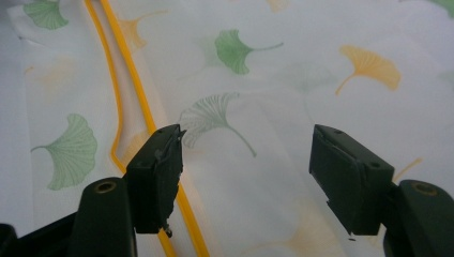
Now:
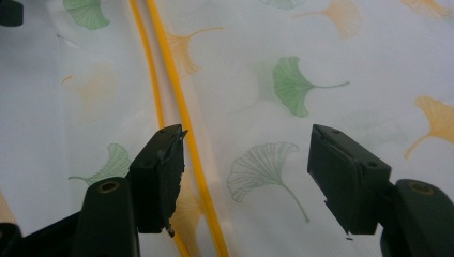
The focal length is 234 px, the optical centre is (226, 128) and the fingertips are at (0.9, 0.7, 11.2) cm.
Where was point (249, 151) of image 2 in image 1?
[196, 102]
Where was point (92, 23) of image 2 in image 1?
[52, 23]
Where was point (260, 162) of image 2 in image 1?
[206, 108]
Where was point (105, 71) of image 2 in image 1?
[65, 60]
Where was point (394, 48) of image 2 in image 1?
[319, 13]
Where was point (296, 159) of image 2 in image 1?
[237, 104]
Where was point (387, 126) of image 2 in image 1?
[318, 72]
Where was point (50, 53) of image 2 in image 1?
[14, 52]
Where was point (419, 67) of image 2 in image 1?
[340, 25]
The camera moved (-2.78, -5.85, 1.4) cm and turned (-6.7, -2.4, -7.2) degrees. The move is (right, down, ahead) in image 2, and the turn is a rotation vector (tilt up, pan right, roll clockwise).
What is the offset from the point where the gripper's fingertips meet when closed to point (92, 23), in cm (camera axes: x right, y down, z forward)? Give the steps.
Same point in image 1: (52, 23)
Lens distortion: small
Corrected for the turn = (52, 23) rotated by (6.7, 2.4, 7.2) degrees = (72, -30)
Disparity in y = -30 − 23 = -53 px
Pixels from centre = -30 − 128 = -158 px
Depth = (focal length × move down − pixels from centre × move ahead) / disparity = (234 × (-5.85) − (-158) × 1.4) / (-53) = (-1368.9 − (-221.2)) / (-53) = -1147.7 / (-53) = 21.7 cm
Right of the camera ≈ -12.6 cm
Down from the camera ≈ -9.9 cm
Offset = (right, down, depth) − fingertips = (-12.6, -9.9, 21.7) − (0.9, 0.7, 11.2) = (-13.5, -10.6, 10.5) cm
Between the fingers? no
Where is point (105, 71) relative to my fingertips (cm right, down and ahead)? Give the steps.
Same point in image 1: (65, 60)
Lens distortion: small
Corrected for the turn = (65, 60) rotated by (6.7, 2.4, 7.2) degrees = (84, 12)
Disparity in y = 12 − 71 = -59 px
Pixels from centre = 12 − 128 = -116 px
Depth = (focal length × move down − pixels from centre × move ahead) / disparity = (234 × (-5.85) − (-116) × 1.4) / (-59) = (-1368.9 − (-162.4)) / (-59) = -1206.5 / (-59) = 20.4 cm
Right of the camera = (x − centre x) × depth / focal length = (105 − 226) × 20.4 / 234 = -10.5 cm
Down from the camera = (y − centre y) × depth / focal length = (71 − 128) × 20.4 / 234 = -5.0 cm
Offset = (right, down, depth) − fingertips = (-10.5, -5.0, 20.4) − (0.9, 0.7, 11.2) = (-11.4, -5.7, 9.2) cm
Between the fingers? no
